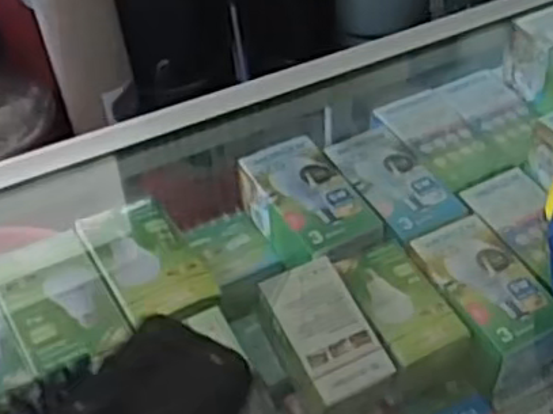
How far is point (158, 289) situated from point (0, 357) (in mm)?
110

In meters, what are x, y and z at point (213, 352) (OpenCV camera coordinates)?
(-0.030, 0.075, 0.419)

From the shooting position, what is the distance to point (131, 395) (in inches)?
14.94

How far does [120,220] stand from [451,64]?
1.032 ft

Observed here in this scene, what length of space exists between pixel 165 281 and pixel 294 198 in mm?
113

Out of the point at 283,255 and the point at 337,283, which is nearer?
the point at 337,283

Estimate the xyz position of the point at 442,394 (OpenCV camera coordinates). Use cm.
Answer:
(12.1, 13.7, 56.3)

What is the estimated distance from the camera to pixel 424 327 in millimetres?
537

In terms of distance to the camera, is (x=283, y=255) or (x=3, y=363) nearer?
(x=3, y=363)

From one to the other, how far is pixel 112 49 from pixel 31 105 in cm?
21.6

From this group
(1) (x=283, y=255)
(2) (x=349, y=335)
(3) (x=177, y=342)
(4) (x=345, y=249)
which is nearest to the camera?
(3) (x=177, y=342)

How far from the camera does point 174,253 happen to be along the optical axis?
0.59m

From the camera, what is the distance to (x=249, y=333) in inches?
23.76

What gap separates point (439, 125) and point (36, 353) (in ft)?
1.19

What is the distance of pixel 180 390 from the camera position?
1.288 feet

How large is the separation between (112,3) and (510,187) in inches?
36.32

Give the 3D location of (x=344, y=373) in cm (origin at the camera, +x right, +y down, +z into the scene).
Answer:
(4.5, 11.0, 51.8)

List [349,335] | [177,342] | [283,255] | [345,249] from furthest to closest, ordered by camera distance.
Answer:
[283,255]
[345,249]
[349,335]
[177,342]

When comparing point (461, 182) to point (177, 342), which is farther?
point (461, 182)

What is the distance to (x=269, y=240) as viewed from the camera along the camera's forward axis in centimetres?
66.4

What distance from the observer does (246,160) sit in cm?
65.6

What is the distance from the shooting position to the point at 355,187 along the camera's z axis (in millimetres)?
632

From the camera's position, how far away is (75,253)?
0.60m
